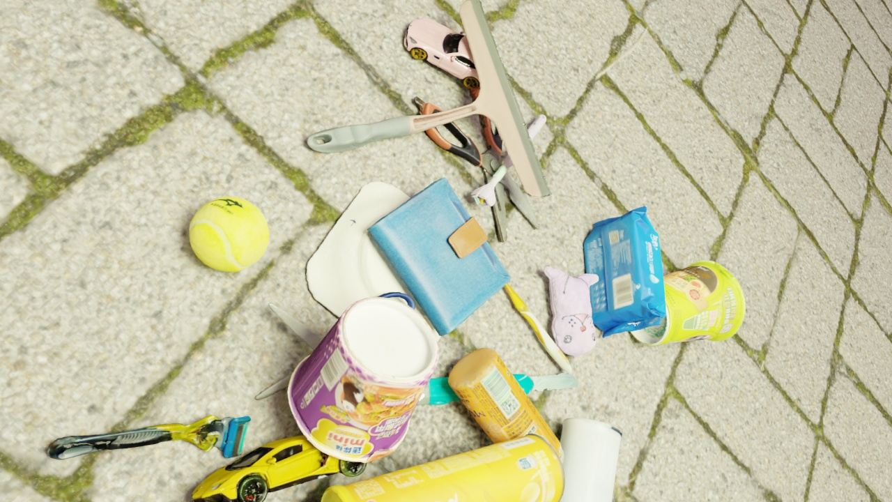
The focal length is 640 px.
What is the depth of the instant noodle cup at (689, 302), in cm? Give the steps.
Edge pixels: (631, 332), (736, 332)
True size parallel to the image plane ≈ 13.9 cm
Apparent size = 736 - 631 = 105 px
Depth = focal length × true size / apparent size = 640 × 13.9 / 105 = 84.7 cm
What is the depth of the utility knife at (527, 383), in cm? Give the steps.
Edge pixels: (424, 391), (577, 385)
True size parallel to the image plane ≈ 16.9 cm
Apparent size = √((577 - 424)² + (391 - 385)²) = 153 px
Depth = focal length × true size / apparent size = 640 × 16.9 / 153 = 70.7 cm
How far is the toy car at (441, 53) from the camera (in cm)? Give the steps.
Edge pixels: (403, 40), (479, 81)
True size parallel to the image plane ≈ 10.3 cm
Apparent size = √((479 - 403)² + (81 - 40)²) = 86 px
Depth = focal length × true size / apparent size = 640 × 10.3 / 86 = 76.7 cm
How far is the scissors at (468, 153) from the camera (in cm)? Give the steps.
Edge pixels: (437, 106), (499, 241)
True size parallel to the image plane ≈ 18.1 cm
Apparent size = √((499 - 437)² + (241 - 106)²) = 149 px
Depth = focal length × true size / apparent size = 640 × 18.1 / 149 = 77.7 cm
